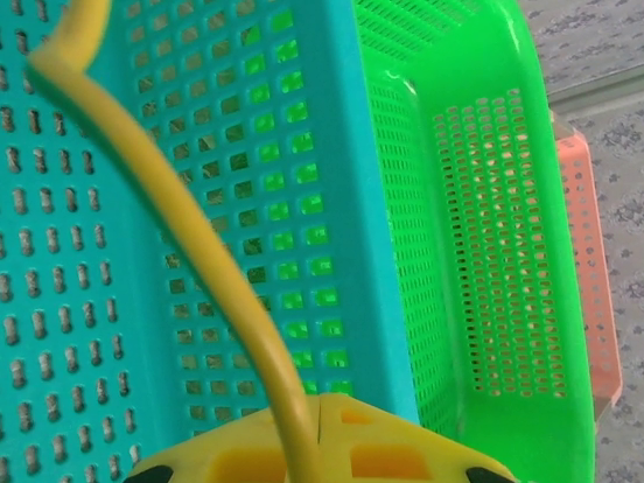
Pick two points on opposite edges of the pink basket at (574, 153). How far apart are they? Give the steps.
Real span: about 29.3 cm
Edges: (570, 128), (610, 404)
Span in pixels = sqrt((610 - 570)^2 + (404 - 128)^2) = 279 px
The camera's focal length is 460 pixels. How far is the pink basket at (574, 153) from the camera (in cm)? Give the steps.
Depth = focal length * real span / span in pixels = 460 * 29.3 / 279 = 48.3 cm
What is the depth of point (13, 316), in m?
0.157
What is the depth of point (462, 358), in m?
0.387
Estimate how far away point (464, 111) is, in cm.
37.7
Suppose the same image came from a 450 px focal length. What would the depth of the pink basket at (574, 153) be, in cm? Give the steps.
Depth = focal length * real span / span in pixels = 450 * 29.3 / 279 = 47.3 cm
